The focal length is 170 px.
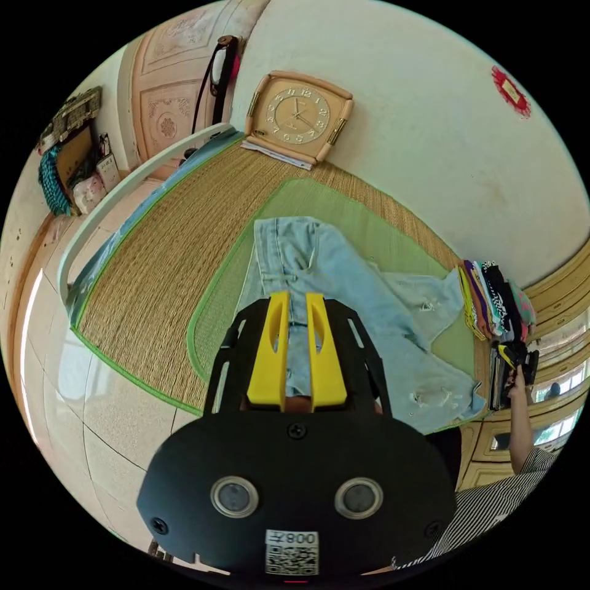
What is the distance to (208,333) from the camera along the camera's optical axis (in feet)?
1.04

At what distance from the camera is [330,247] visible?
16.37 inches

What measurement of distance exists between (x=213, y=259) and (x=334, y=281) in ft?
0.99

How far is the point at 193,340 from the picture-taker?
0.30 m

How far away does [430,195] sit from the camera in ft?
2.15

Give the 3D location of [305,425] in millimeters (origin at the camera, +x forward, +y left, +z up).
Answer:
(49, -2, -42)

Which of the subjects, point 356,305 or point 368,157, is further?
point 368,157

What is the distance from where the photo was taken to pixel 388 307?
0.44 metres

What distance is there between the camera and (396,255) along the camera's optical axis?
0.60 m

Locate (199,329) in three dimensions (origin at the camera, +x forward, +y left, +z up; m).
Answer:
(0.314, 0.201, -0.059)

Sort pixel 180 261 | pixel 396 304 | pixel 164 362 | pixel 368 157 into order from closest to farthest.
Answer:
pixel 164 362 → pixel 180 261 → pixel 396 304 → pixel 368 157

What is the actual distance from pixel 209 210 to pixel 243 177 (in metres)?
0.21

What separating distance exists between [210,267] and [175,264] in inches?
3.50

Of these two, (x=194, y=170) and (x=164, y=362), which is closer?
(x=164, y=362)

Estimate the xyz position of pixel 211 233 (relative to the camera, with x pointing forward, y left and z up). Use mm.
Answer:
(399, 228, 177)

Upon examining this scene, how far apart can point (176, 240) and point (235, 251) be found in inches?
6.50

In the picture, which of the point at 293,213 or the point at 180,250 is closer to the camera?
the point at 180,250

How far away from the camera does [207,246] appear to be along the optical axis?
1.260ft

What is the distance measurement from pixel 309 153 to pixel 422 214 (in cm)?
71.5

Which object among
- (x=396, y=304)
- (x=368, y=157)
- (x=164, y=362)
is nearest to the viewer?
(x=164, y=362)

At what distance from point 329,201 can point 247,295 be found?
480mm

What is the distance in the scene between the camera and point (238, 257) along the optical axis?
0.40 m

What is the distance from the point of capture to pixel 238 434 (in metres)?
0.04
